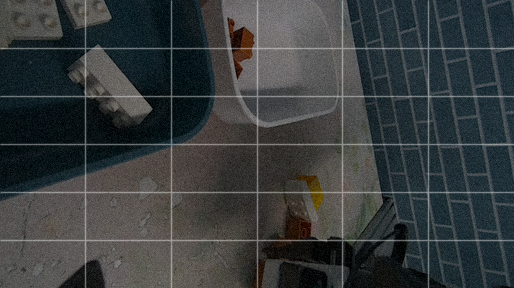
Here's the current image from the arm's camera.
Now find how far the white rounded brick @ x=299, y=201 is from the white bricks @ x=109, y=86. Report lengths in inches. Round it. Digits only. 12
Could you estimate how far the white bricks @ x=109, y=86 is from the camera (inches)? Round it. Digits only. 8
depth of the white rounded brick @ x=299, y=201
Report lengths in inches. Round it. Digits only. 16
